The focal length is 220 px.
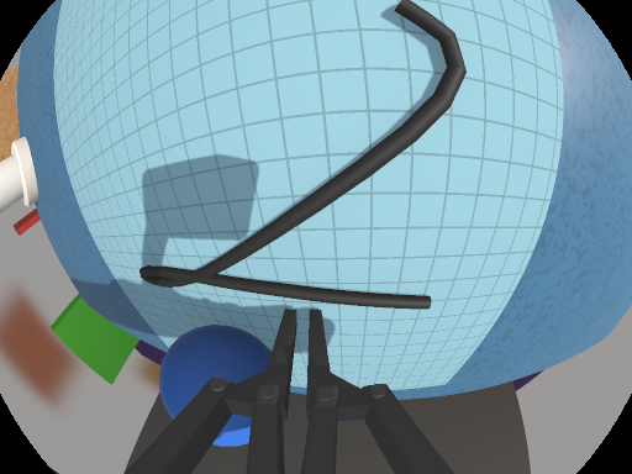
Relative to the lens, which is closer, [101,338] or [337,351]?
[337,351]

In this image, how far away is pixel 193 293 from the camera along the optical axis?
0.359 feet

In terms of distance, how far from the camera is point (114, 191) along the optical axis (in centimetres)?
8.1

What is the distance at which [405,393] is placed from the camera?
0.499 feet

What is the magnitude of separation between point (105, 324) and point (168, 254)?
1.526 metres

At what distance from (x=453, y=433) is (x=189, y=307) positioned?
62.1cm

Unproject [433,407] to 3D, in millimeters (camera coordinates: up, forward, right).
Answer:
(-427, 373, 294)

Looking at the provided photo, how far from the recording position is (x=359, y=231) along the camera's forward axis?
0.074 m

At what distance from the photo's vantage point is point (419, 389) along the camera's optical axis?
0.146 metres

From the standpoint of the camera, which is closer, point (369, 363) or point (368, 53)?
point (368, 53)

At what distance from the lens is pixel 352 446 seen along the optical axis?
0.319 meters

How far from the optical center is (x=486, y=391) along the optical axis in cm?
36.8

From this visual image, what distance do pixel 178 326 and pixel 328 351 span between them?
0.389ft

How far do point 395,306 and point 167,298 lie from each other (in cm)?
13.8

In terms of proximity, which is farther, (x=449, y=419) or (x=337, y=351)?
(x=449, y=419)

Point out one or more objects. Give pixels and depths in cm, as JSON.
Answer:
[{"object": "ball", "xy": [207, 362], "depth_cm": 7.5}]

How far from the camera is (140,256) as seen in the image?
0.103m

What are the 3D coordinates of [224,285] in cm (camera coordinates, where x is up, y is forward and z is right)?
(-2.2, 9.1, -4.1)
